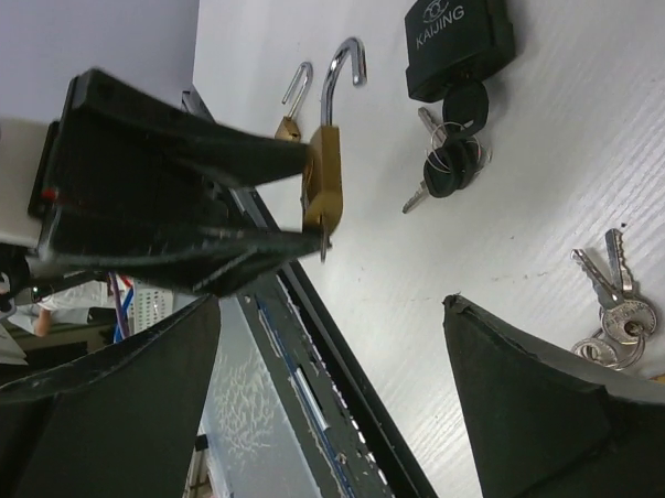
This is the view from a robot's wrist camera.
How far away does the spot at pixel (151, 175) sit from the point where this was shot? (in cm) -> 22.0
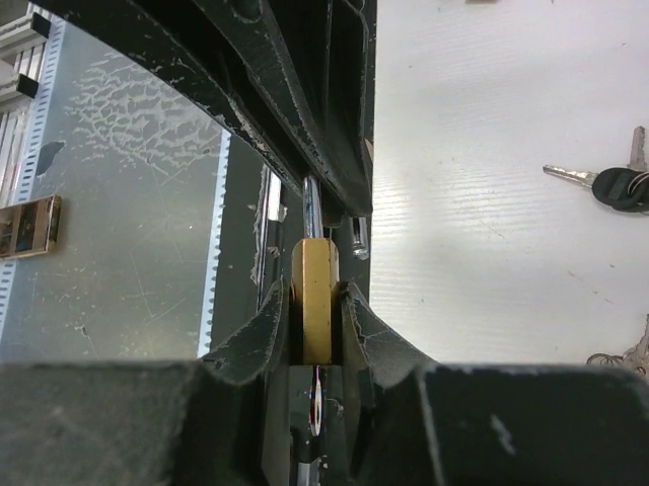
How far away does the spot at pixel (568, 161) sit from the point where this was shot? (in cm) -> 28.9
